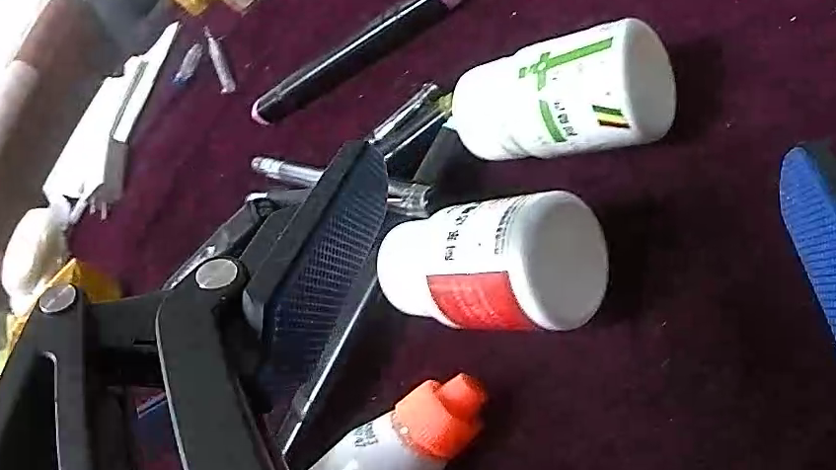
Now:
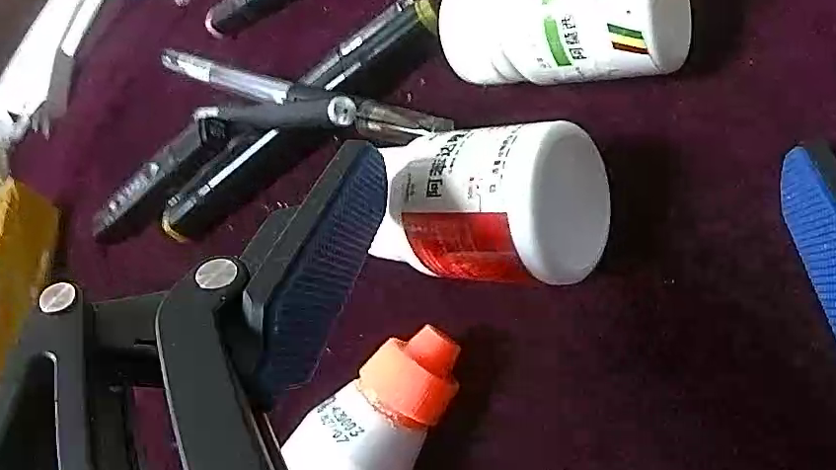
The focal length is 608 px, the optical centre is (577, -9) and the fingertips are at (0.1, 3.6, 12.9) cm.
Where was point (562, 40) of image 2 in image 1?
[555, 121]
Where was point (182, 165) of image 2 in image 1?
[234, 244]
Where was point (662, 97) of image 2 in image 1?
[647, 162]
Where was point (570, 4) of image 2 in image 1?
[559, 89]
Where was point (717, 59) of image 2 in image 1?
[698, 125]
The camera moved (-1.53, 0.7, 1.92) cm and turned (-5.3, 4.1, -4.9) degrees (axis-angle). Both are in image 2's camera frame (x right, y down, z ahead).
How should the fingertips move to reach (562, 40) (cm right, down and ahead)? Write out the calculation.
In image 1: (555, 121)
Lens distortion: small
Corrected for the turn = (555, 121) rotated by (5.3, -4.1, 4.9) degrees = (503, 60)
Parallax in x = 503 - 562 = -59 px
Pixels from centre = 503 - 577 = -74 px
Depth = (focal length * move right - pixels from centre * move ahead) / parallax = (608 * (-1.53) - (-74) * 1.92) / (-59) = (-930.24 - (-142.08)) / (-59) = -788.16 / (-59) = 13.4 cm
Right of the camera = (x - centre x) * depth / focal length = (562 - 577) * 13.4 / 608 = -0.3 cm
Down from the camera = (y - centre y) * depth / focal length = (40 - (-9)) * 13.4 / 608 = 1.1 cm
From the fingertips = (right, down, depth) - fingertips = (-0.3, 1.1, 13.4) - (0.1, 3.6, 12.9) = (-0.4, -2.5, 0.5) cm
Between the fingers? no
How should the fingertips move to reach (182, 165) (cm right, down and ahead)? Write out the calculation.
In image 1: (234, 244)
Lens distortion: too large to triangulate
Depth by eye ≈ 19.5 cm
Right of the camera ≈ -15.5 cm
Down from the camera ≈ 6.8 cm
From the fingertips = (right, down, depth) - fingertips = (-15.5, 6.8, 19.5) - (0.1, 3.6, 12.9) = (-15.6, 3.2, 6.6) cm
Between the fingers? no
